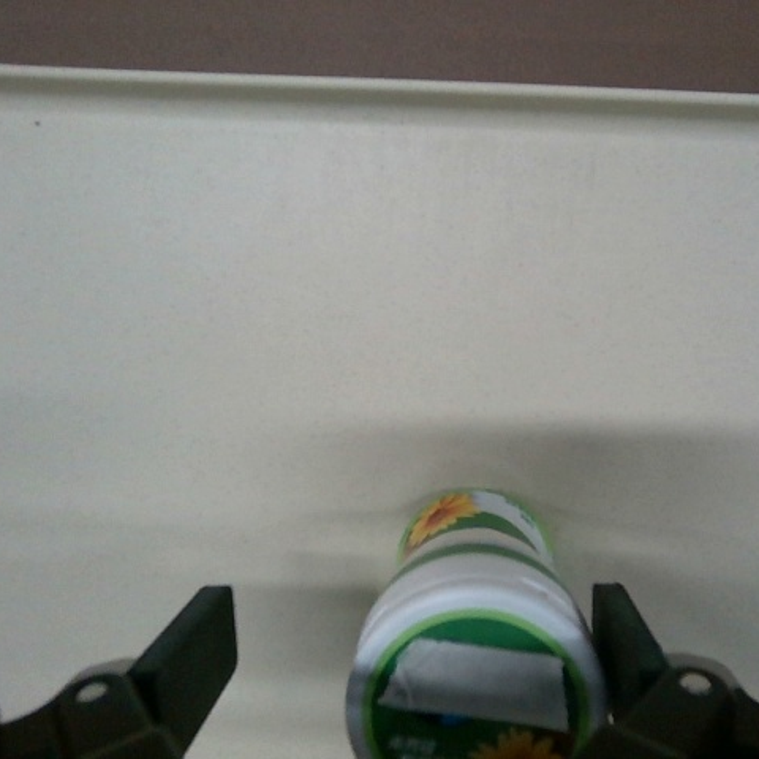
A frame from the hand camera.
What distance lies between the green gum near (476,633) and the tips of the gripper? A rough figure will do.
About 4 centimetres straight-line.
